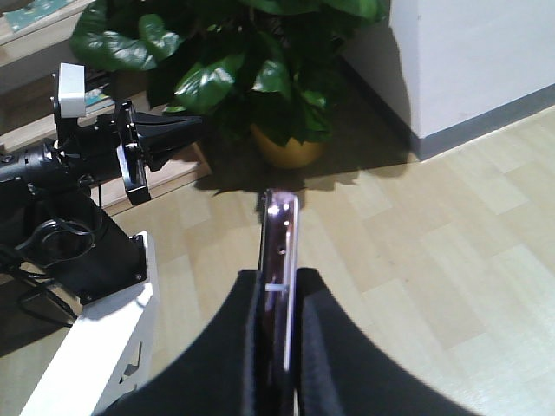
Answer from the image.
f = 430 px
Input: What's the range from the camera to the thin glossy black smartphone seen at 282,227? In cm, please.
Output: 11.2
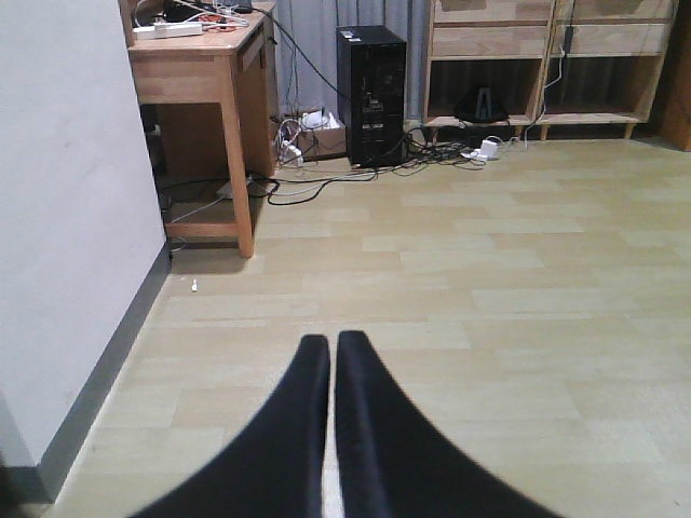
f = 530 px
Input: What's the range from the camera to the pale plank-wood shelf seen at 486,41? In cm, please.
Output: 264.2
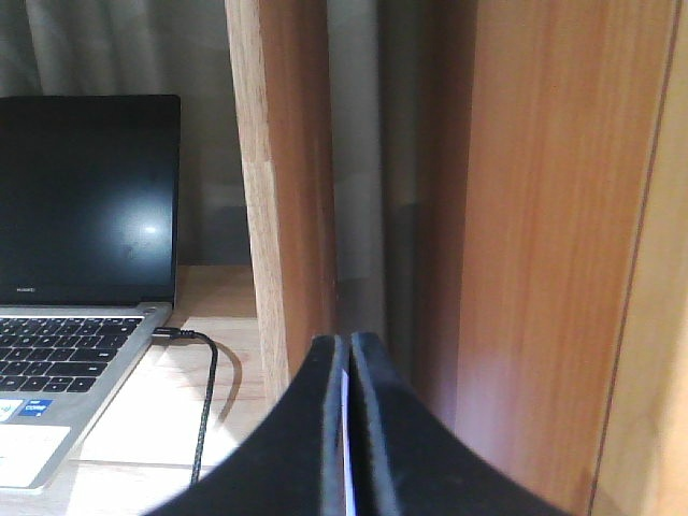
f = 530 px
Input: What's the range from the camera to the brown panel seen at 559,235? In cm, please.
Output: 28.8
